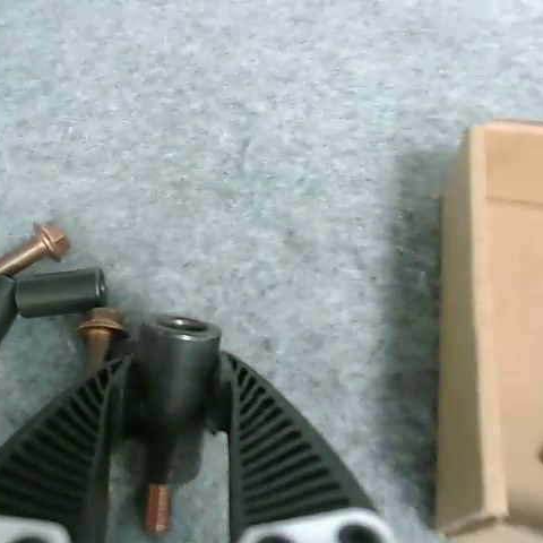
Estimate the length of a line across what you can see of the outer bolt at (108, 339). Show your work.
Actual size ≈ 1.5 cm
Opposite edges: (86, 343), (124, 337)
Apparent size = √((124 - 86)² + (343 - 337)²) = 38 px
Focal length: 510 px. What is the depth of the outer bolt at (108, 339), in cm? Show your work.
Distance from the camera = focal length × actual size / apparent size = 510 × 1.5 / 38 = 20.1 cm
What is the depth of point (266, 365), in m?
0.192
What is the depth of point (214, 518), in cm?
16.4
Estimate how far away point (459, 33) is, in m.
0.302
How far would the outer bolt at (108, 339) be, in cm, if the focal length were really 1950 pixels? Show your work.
Distance from the camera = focal length × actual size / apparent size = 1950 × 1.5 / 38 = 77.0 cm
